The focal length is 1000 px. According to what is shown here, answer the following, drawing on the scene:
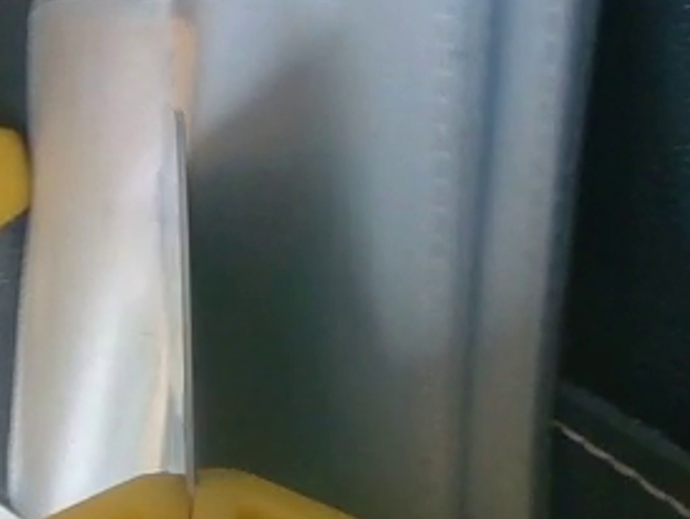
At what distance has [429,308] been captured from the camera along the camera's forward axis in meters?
0.09

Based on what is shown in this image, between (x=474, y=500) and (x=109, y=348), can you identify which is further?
(x=109, y=348)

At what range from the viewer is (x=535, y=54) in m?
0.08

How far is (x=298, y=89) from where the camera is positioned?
4.10 inches

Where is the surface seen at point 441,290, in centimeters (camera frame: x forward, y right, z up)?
(9.0, 0.8, -0.3)

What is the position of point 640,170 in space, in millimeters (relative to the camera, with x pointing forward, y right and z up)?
(81, 22, 7)

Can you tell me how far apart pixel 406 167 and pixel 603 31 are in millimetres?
20

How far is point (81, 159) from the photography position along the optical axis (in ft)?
0.52

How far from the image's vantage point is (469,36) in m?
0.08

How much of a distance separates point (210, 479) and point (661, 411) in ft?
0.12

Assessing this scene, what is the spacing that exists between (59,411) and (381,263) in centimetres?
9.1

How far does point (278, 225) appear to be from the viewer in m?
0.11

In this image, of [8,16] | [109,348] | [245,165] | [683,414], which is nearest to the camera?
[683,414]

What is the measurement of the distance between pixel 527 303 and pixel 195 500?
3.2cm

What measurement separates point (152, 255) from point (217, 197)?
0.03 m

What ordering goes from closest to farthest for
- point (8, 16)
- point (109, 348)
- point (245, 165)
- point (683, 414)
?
point (683, 414) < point (245, 165) < point (109, 348) < point (8, 16)

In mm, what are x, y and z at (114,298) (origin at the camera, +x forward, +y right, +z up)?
(150, -35, -6)

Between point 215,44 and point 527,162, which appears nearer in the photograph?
point 527,162

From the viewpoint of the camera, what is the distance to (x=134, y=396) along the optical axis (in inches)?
5.79

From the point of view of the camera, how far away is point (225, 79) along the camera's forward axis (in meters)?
0.12

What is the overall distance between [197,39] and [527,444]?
6.8cm

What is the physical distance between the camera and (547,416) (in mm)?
85

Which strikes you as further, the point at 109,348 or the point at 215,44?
the point at 109,348
